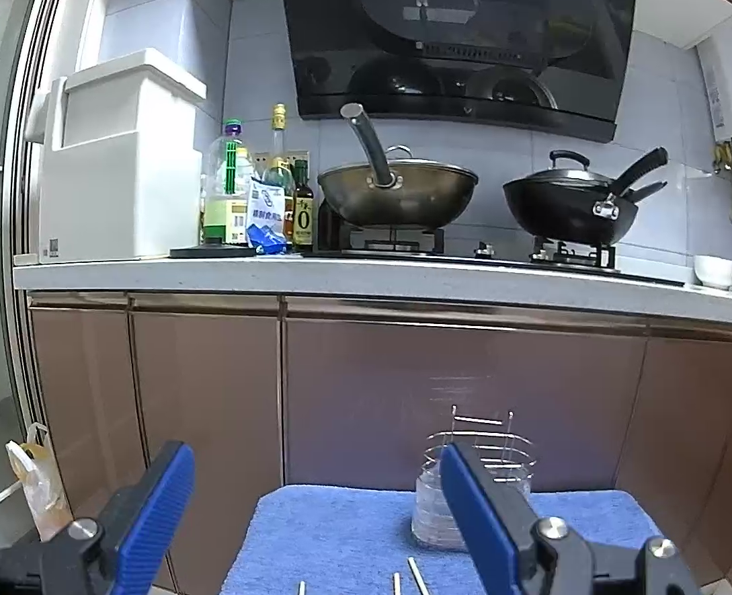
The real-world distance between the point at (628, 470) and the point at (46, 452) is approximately 1.18 m.
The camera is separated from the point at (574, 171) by 0.74 m.
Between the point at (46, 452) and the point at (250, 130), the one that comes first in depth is the point at (46, 452).
